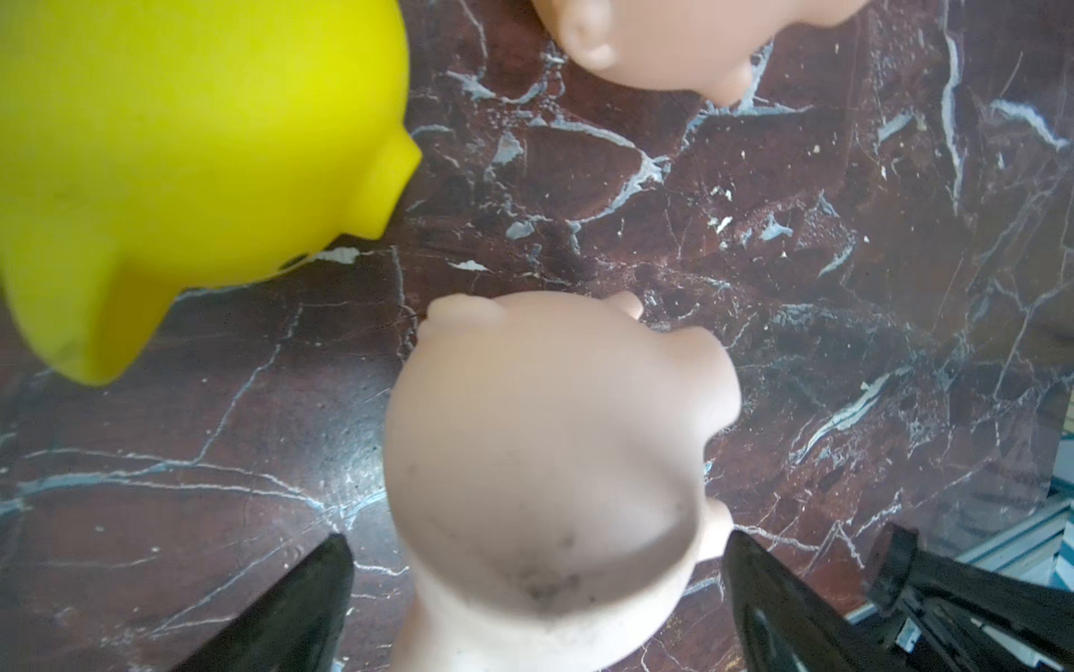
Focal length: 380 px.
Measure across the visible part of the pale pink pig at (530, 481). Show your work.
Actual size ≈ 7.7 cm
Opposite edges: (385, 481), (703, 481)
Size in the image = 703 - 385 = 318 px
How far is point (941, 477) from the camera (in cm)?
34.0
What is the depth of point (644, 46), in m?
0.12
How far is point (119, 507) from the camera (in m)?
0.14
